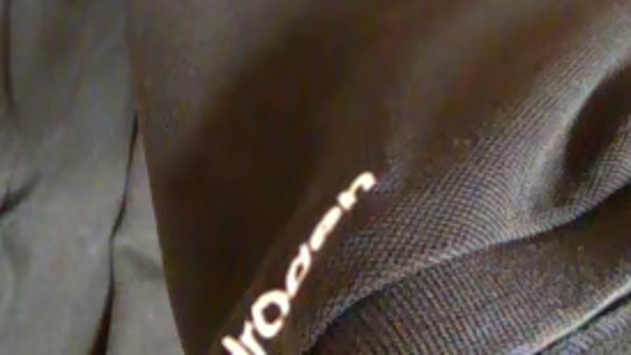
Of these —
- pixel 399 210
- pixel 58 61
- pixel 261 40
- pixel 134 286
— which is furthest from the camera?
pixel 134 286

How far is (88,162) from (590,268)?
18.2cm

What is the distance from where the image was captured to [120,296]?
27.1cm

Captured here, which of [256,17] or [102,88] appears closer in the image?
[256,17]

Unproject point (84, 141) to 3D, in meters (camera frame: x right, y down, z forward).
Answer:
(-0.074, -0.011, 0.242)

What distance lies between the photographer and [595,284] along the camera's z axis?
102mm

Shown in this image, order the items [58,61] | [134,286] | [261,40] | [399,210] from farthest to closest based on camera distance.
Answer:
1. [134,286]
2. [58,61]
3. [261,40]
4. [399,210]

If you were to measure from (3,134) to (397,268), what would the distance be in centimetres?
17.9

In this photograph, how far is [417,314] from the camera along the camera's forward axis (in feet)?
0.307

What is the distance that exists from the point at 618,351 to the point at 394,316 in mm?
49

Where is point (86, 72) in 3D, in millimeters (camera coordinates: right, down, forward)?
(-72, -33, 234)

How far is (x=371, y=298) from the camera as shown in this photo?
0.095m

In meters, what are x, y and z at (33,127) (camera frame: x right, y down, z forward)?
(-0.089, -0.016, 0.236)

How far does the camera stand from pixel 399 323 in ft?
0.304

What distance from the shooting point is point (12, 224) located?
24.9 centimetres

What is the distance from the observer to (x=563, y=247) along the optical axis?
105 mm

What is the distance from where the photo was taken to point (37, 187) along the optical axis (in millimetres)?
245

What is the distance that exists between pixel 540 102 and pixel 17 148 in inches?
7.16

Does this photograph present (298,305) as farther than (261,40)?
No

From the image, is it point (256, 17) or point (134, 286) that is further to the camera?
point (134, 286)

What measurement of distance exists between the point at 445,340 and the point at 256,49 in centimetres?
9.4

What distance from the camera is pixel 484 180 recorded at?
3.96 inches
